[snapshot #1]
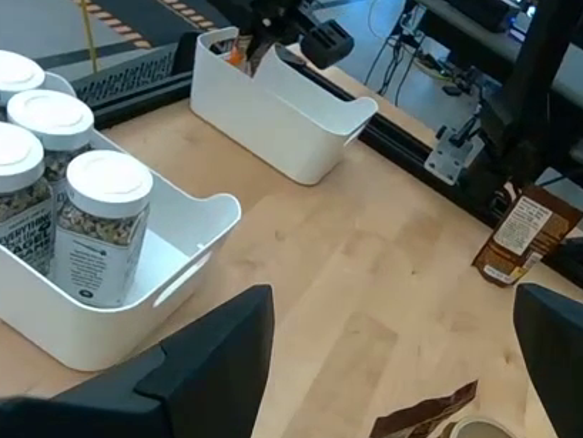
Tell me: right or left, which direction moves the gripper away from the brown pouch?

Left.

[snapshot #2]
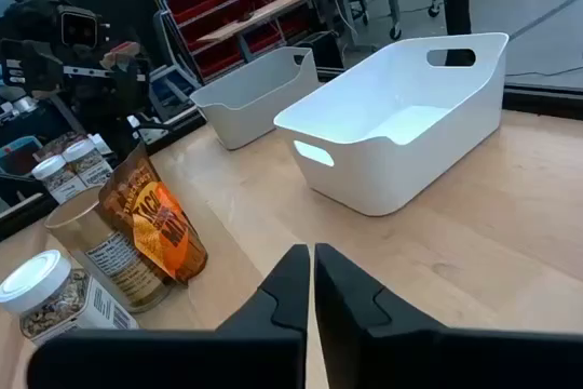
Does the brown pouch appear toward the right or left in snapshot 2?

Left.

